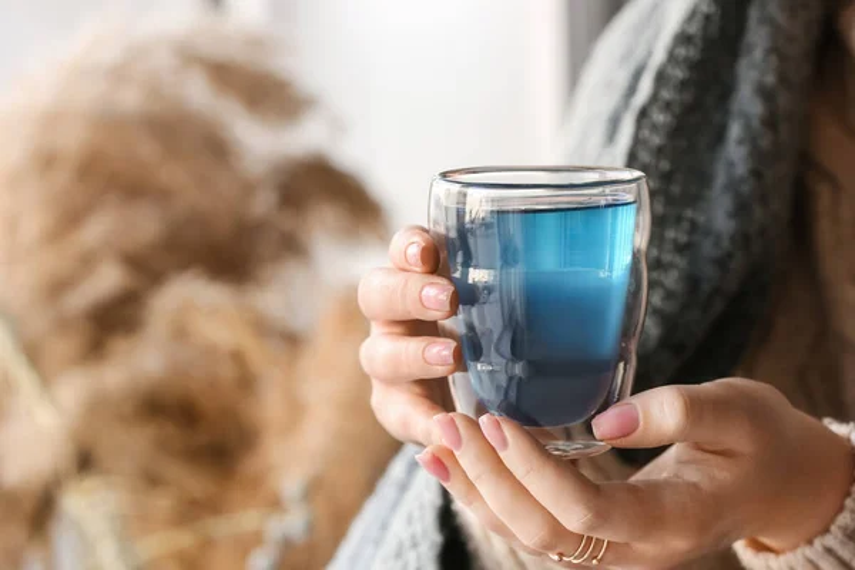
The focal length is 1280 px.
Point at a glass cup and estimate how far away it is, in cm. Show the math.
Pixel: (545, 292)
Opposite edges: (533, 170), (559, 455)
Size in the image = sqrt((559 - 533)^2 + (455 - 170)^2) = 286 px
Actual size ≈ 9.8 cm
Depth = focal length * actual size / size in the image = 1280 * 9.8 / 286 = 43.9 cm
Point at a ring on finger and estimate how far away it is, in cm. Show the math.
Pixel: (583, 552)
Opposite edges: (552, 559), (607, 545)
Size in the image = sqrt((607 - 552)^2 + (559 - 545)^2) = 57 px
Actual size ≈ 2.0 cm
Depth = focal length * actual size / size in the image = 1280 * 2.0 / 57 = 44.9 cm
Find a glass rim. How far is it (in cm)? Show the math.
Pixel: (545, 173)
Opposite edges: (436, 177), (646, 177)
Size in the image = 646 - 436 = 210 px
Actual size ≈ 7.6 cm
Depth = focal length * actual size / size in the image = 1280 * 7.6 / 210 = 46.3 cm
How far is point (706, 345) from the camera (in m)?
0.634
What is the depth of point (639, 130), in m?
0.605
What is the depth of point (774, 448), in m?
0.467
